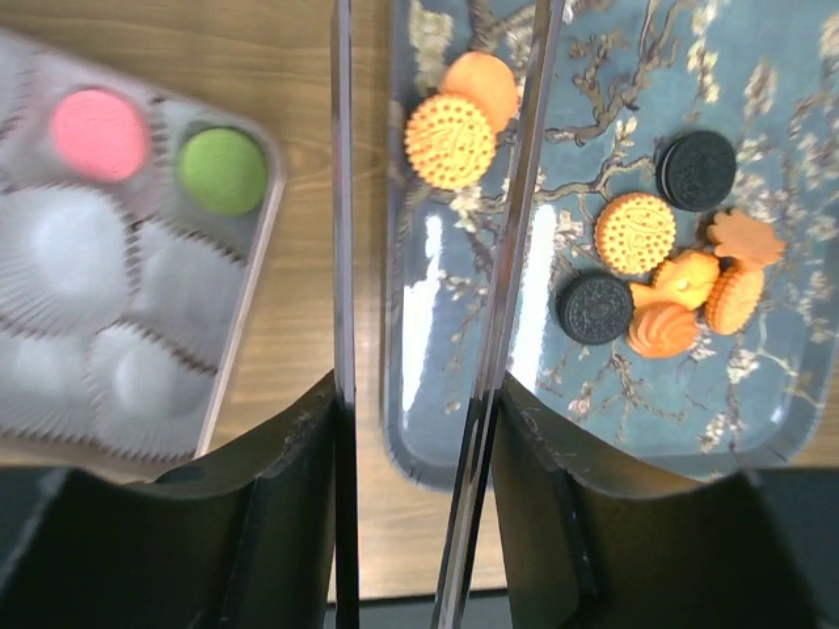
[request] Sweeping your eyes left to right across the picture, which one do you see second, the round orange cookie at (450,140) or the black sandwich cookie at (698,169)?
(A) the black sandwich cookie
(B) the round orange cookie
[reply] (A)
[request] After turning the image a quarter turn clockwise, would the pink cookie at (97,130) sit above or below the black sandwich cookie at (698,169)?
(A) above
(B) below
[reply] (A)
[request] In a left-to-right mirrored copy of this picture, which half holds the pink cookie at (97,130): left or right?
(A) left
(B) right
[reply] (B)
